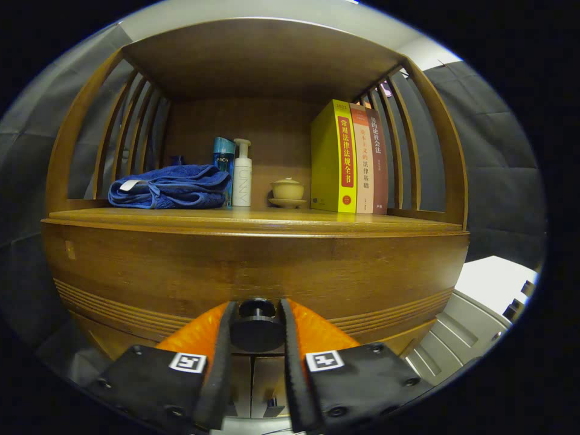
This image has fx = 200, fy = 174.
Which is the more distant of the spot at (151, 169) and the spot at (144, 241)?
The spot at (151, 169).
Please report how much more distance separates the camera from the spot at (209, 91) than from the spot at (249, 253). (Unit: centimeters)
It's 26.8 cm farther away.
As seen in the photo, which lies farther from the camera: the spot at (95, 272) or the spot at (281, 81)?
The more distant is the spot at (281, 81).
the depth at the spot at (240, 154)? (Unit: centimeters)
Close to 44.7 cm.
